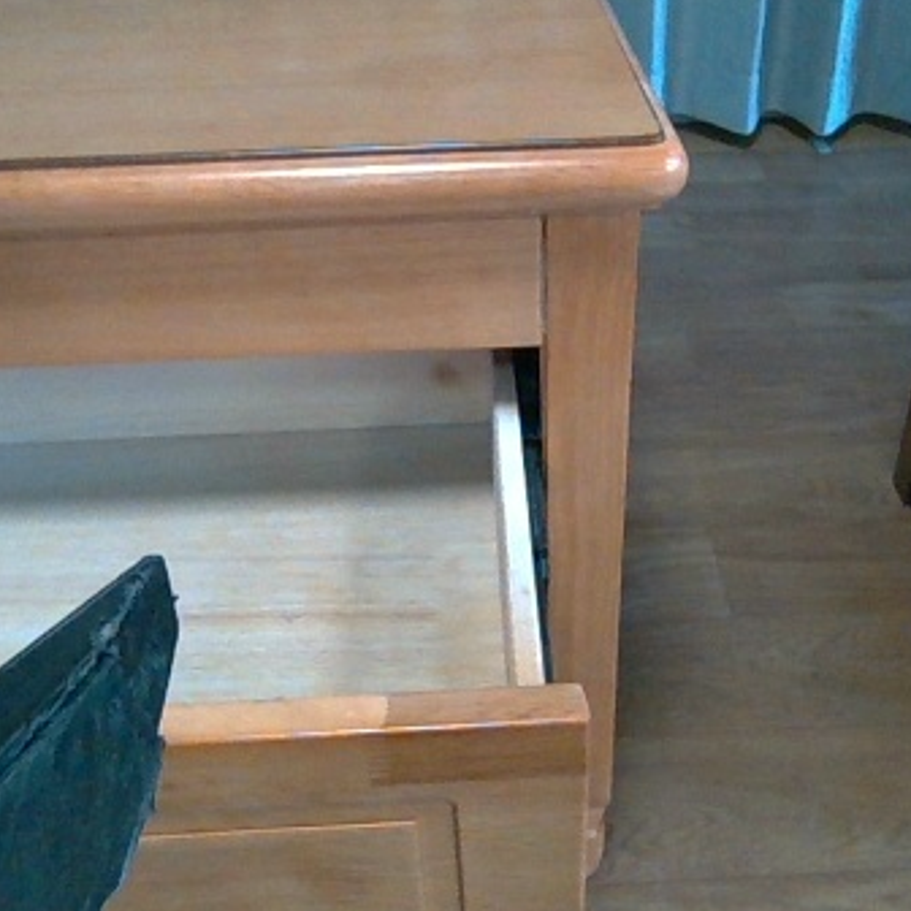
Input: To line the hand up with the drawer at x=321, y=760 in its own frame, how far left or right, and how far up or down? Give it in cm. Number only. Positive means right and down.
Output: (-6.1, 17.9)
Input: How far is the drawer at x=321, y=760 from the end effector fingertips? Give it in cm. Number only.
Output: 22.6
